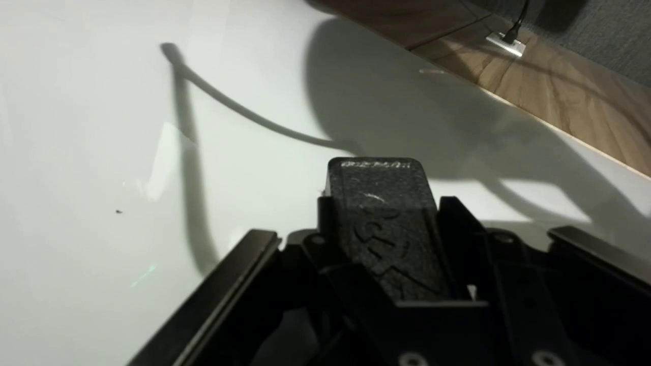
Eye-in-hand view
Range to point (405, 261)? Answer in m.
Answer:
Approximately 0.145 m.
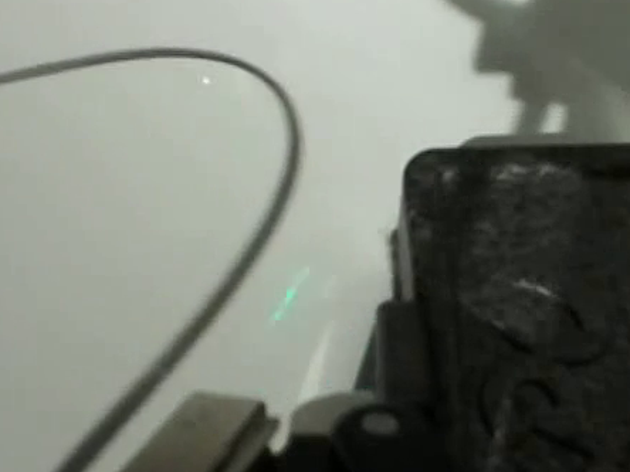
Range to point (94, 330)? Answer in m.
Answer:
Approximately 0.203 m.
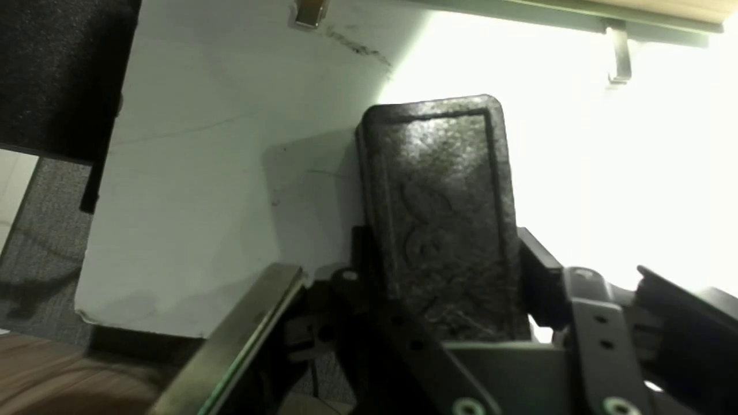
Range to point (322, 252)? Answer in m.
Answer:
Approximately 0.174 m.
